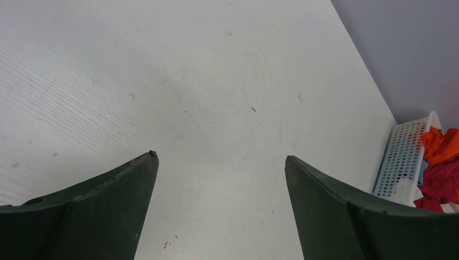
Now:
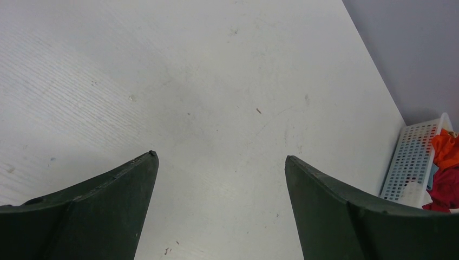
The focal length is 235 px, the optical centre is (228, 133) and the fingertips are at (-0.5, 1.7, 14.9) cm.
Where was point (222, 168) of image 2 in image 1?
[219, 165]
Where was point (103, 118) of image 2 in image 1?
[103, 115]
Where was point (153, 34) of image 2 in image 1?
[151, 35]
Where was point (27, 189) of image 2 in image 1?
[31, 183]
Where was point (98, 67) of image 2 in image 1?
[99, 66]
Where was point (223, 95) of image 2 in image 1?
[219, 93]
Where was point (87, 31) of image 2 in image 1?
[87, 32]
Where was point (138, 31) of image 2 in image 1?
[137, 32]
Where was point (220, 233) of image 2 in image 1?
[217, 227]
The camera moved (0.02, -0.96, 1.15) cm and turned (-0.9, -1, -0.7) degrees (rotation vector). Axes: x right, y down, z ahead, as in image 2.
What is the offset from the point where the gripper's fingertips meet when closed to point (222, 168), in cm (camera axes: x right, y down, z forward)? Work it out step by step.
Same point in image 1: (219, 165)
Lens distortion: small
Corrected for the turn = (219, 165) rotated by (0.9, 1, 0.7) degrees = (223, 161)
Parallax in y = 161 - 168 = -7 px, too small to triangulate
Estimated depth ≈ 34.0 cm
Right of the camera ≈ -0.8 cm
Down from the camera ≈ 5.2 cm
Offset = (right, down, depth) - fingertips = (-0.8, 5.2, 34.0) - (-0.5, 1.7, 14.9) = (-0.3, 3.5, 19.1) cm
If I closed now, would that point be between the fingertips? no
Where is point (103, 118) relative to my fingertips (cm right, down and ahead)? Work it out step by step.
Same point in image 1: (103, 115)
Lens distortion: small
Corrected for the turn = (103, 115) rotated by (0.9, 1, 0.7) degrees = (108, 110)
Parallax in y = 110 - 118 = -8 px, too small to triangulate
Estimated depth ≈ 24.8 cm
Right of the camera = (x - centre x) * depth / focal length = (103 - 228) * 24.8 / 235 = -13.2 cm
Down from the camera = (y - centre y) * depth / focal length = (118 - 133) * 24.8 / 235 = -1.6 cm
Offset = (right, down, depth) - fingertips = (-13.2, -1.6, 24.8) - (-0.5, 1.7, 14.9) = (-12.7, -3.3, 9.9) cm
If I closed now, would that point be between the fingertips? no
